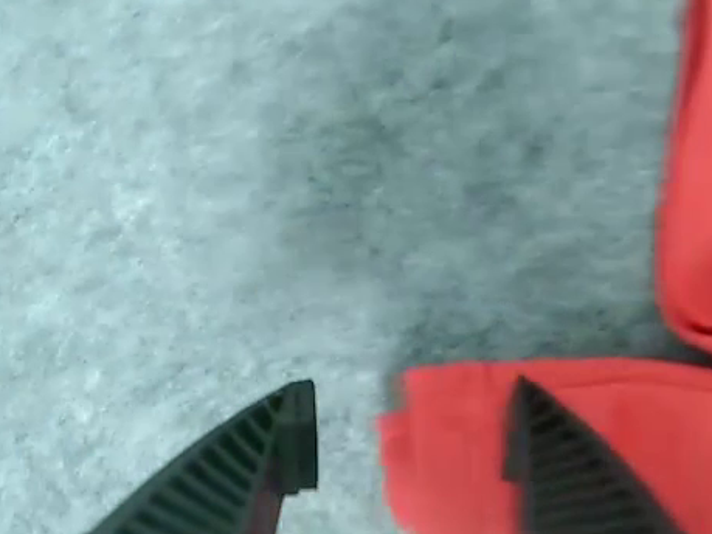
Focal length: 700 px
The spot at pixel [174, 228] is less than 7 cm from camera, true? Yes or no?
no
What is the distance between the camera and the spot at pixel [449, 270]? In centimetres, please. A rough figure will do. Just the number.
15
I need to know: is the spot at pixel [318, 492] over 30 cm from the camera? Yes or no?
no
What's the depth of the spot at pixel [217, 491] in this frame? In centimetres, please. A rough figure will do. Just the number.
10
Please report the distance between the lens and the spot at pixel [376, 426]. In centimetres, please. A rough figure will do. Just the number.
16
